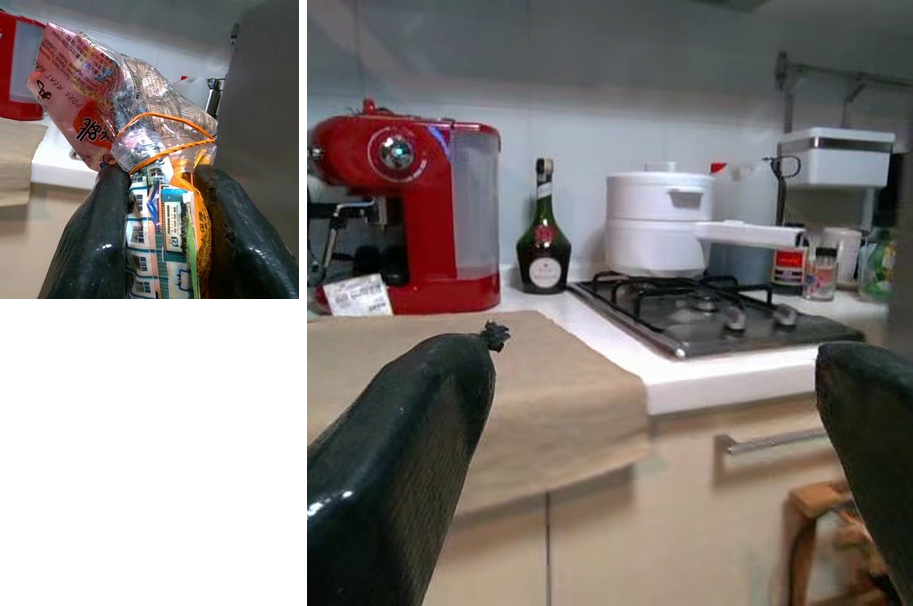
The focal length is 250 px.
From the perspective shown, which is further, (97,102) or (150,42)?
(150,42)

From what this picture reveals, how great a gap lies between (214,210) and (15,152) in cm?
42.2

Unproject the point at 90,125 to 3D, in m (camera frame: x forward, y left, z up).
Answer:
(0.107, 0.025, 0.010)

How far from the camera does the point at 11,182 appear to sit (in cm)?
38.5

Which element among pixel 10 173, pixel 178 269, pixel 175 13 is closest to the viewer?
pixel 178 269

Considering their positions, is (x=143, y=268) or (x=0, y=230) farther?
(x=0, y=230)

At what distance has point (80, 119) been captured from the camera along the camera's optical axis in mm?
107

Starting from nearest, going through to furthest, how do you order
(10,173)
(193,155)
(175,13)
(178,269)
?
(178,269)
(193,155)
(10,173)
(175,13)

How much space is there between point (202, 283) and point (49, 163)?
0.391 meters

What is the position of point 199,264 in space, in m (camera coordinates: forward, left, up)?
(0.064, -0.013, -0.029)

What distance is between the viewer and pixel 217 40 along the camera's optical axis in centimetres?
95.8

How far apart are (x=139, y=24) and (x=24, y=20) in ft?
1.329

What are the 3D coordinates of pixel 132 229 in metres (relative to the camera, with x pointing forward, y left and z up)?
(0.066, 0.005, -0.021)

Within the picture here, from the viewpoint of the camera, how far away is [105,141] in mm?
108

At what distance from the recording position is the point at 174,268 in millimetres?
62

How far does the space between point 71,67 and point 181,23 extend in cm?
93.9

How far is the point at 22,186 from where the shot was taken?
0.391 metres

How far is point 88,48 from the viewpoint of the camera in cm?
9.2

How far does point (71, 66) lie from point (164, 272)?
0.078 m

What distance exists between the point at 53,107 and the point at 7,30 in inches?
26.76

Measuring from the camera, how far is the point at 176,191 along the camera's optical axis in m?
0.070

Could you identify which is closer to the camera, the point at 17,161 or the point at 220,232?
the point at 220,232

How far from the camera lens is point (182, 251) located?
0.208ft
